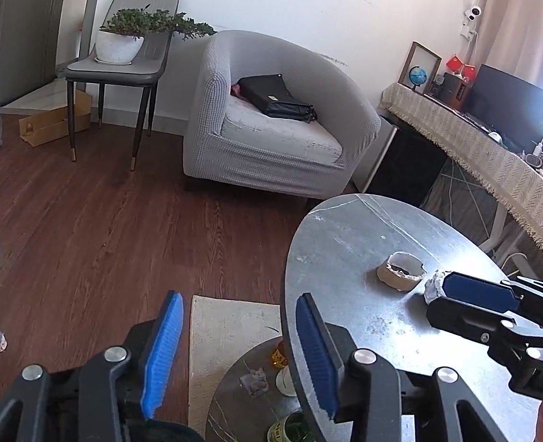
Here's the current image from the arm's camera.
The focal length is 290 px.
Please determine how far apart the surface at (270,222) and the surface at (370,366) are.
1118 millimetres.

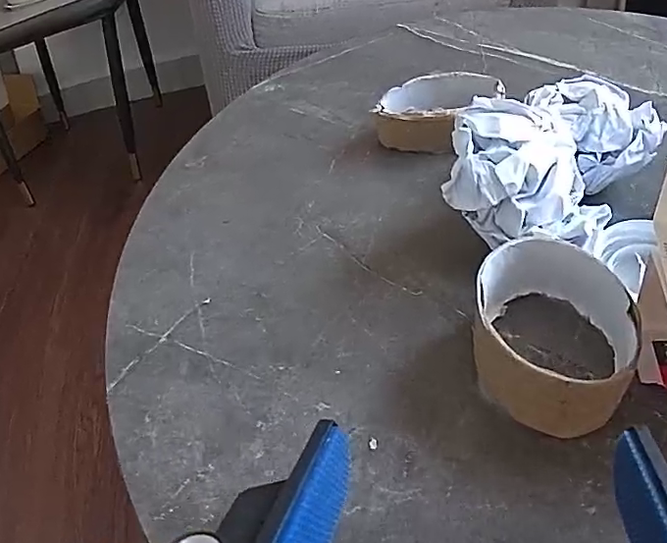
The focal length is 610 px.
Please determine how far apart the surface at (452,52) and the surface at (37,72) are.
1642 millimetres.

